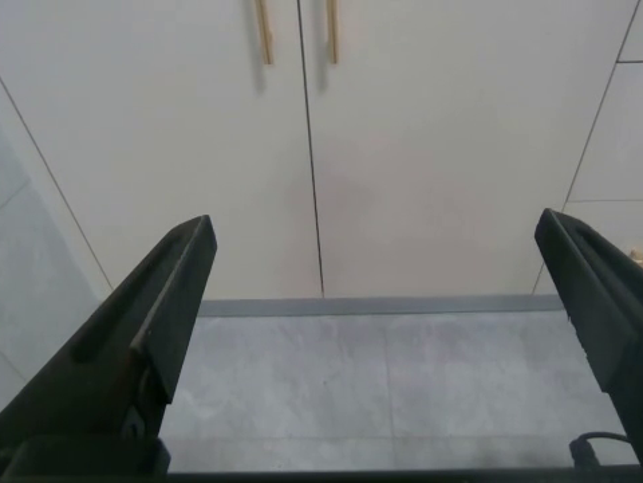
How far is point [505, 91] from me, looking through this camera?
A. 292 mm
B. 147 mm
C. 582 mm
C

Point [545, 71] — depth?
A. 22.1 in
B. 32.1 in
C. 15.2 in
A

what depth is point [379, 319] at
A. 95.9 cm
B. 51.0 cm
A

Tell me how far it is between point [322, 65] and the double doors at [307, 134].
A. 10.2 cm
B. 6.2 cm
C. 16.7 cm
A

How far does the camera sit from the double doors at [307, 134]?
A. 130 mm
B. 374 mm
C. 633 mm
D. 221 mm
C

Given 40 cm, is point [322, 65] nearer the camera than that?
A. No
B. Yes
A

